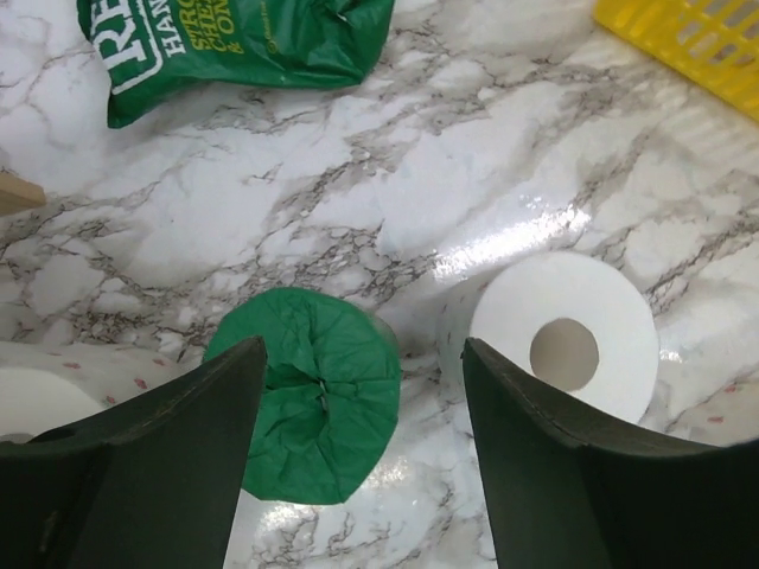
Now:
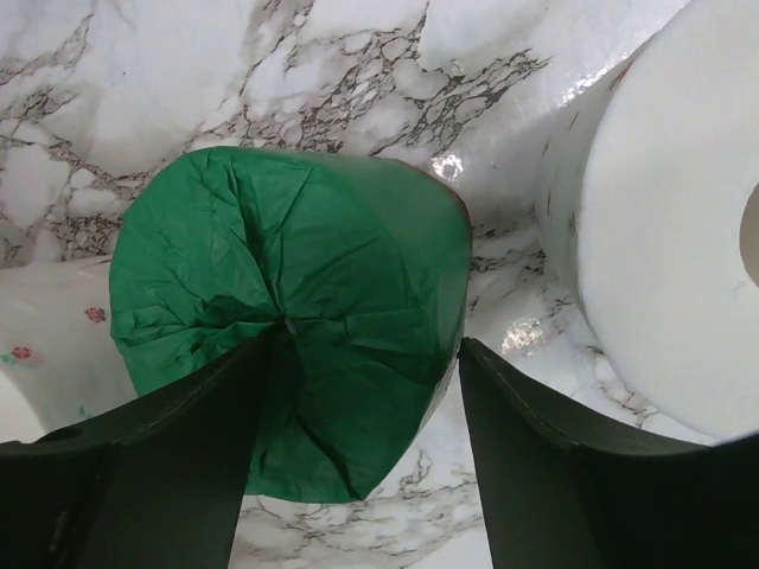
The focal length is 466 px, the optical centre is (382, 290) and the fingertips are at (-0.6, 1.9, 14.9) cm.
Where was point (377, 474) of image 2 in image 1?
[356, 484]
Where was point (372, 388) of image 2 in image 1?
[364, 426]
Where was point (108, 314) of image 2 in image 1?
[149, 384]
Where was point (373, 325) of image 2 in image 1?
[370, 387]
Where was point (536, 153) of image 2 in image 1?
[437, 311]
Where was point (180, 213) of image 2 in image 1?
[268, 317]
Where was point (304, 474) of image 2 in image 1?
[314, 483]
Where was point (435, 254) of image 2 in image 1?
[395, 359]
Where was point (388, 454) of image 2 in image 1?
[364, 469]
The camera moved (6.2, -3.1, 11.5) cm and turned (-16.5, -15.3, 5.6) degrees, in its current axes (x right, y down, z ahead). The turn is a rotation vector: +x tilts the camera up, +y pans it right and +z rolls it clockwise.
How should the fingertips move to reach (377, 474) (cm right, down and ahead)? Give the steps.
Same point in image 1: (356, 484)
Lens distortion: small
Corrected for the turn = (356, 484) rotated by (16.5, 15.3, -5.6) degrees = (492, 338)
Shift in y = 338 − 474 = -136 px
Pixels from centre = 338 − 290 = 48 px
Depth = (focal length × move down − pixels from centre × move ahead) / shift = (466 × (-3.1) − 48 × 11.5) / (-136) = (-1444.6 − 552) / (-136) = -1996.6 / (-136) = 14.7 cm
Right of the camera = (x − centre x) × depth / focal length = (377 − 382) × 14.7 / 466 = -0.2 cm
Down from the camera = (y − centre y) × depth / focal length = (474 − 290) × 14.7 / 466 = 5.8 cm
From the fingertips = (right, down, depth) − fingertips = (-0.2, 5.8, 14.7) − (-0.6, 1.9, 14.9) = (0.4, 3.9, -0.2) cm
Is that point where the fingertips would close? no
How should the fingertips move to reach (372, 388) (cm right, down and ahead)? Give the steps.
Same point in image 1: (364, 426)
Lens distortion: small
Corrected for the turn = (364, 426) rotated by (16.5, 15.3, -5.6) degrees = (496, 284)
Shift in x = 496 − 372 = 124 px
Pixels from centre = 496 − 382 = 114 px
Depth = (focal length × move right − pixels from centre × move ahead) / shift = (466 × 6.2 − 114 × 11.5) / 124 = (2889.2 − 1311) / 124 = 1578.2 / 124 = 12.7 cm
Right of the camera = (x − centre x) × depth / focal length = (372 − 382) × 12.7 / 466 = -0.3 cm
Down from the camera = (y − centre y) × depth / focal length = (388 − 290) × 12.7 / 466 = 2.7 cm
From the fingertips = (right, down, depth) − fingertips = (-0.3, 2.7, 12.7) − (-0.6, 1.9, 14.9) = (0.3, 0.8, -2.2) cm
Is that point where the fingertips would close? maybe
